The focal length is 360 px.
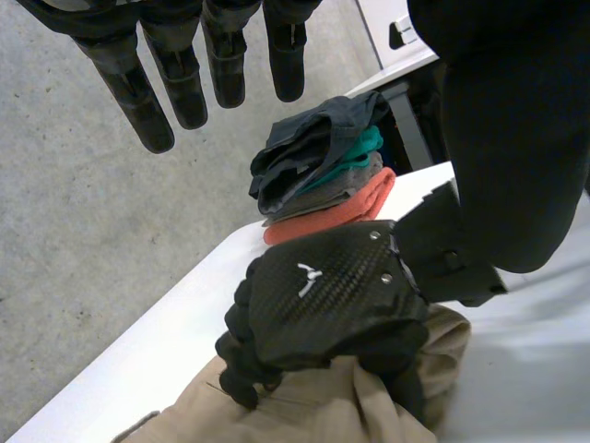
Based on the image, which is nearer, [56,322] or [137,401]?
[137,401]

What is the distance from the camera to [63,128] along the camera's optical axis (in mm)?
666

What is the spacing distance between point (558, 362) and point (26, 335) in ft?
2.204

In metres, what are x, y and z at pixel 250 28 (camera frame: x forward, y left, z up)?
(1.254, 0.159, 0.685)

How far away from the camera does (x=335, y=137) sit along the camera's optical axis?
0.508 metres

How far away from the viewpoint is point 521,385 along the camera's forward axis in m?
0.236

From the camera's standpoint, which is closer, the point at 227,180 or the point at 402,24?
the point at 227,180

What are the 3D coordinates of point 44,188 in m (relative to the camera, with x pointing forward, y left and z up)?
(0.617, 0.432, 0.062)

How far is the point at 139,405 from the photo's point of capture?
0.419m

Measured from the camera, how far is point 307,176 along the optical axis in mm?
539

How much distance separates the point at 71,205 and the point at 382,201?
55.3 cm

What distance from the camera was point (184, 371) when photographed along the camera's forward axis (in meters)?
0.440

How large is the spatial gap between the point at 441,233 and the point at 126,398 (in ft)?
1.455

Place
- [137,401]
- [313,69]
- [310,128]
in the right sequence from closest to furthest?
[137,401] < [310,128] < [313,69]

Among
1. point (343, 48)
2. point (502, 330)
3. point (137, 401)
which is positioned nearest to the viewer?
point (502, 330)

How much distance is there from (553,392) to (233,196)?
874 millimetres

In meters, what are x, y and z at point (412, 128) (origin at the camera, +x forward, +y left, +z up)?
(1.584, -0.511, 0.421)

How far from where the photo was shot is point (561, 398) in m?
0.218

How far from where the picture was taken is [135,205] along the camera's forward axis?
0.754 metres

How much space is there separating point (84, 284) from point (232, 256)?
0.280 m

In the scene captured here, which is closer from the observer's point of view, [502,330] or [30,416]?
[502,330]

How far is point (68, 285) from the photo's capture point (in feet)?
2.018

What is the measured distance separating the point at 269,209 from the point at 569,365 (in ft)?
1.329
